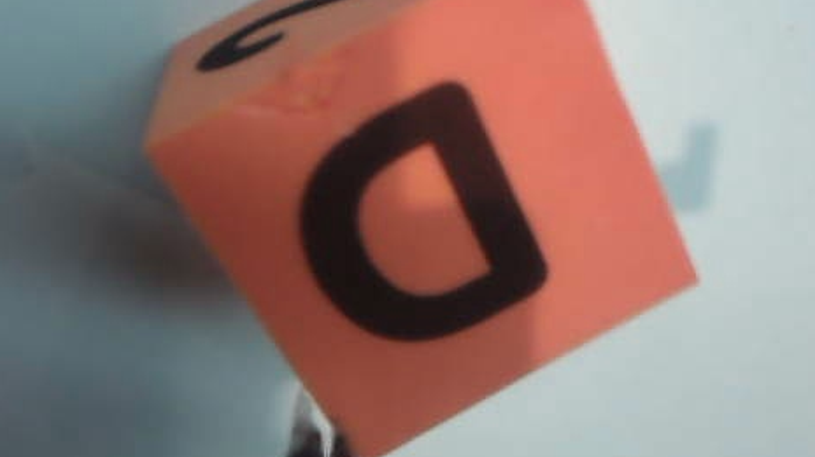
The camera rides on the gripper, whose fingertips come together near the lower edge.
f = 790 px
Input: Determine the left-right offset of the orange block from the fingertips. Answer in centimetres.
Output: Right by 0.9 cm.
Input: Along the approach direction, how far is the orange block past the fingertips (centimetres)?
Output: 1.5 cm.
